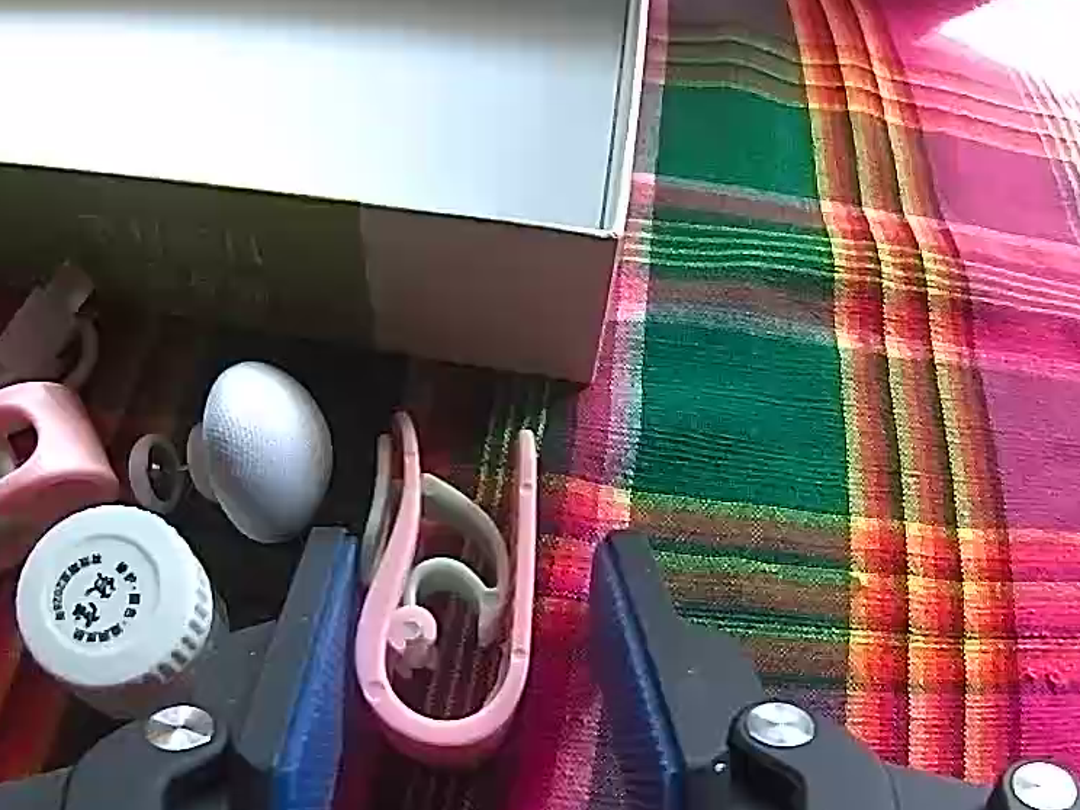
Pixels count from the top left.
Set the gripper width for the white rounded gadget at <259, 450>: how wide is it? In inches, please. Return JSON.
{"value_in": 0.8}
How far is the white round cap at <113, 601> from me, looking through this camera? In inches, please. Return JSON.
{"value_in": 4.2}
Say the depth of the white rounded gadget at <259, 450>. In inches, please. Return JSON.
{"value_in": 4.6}
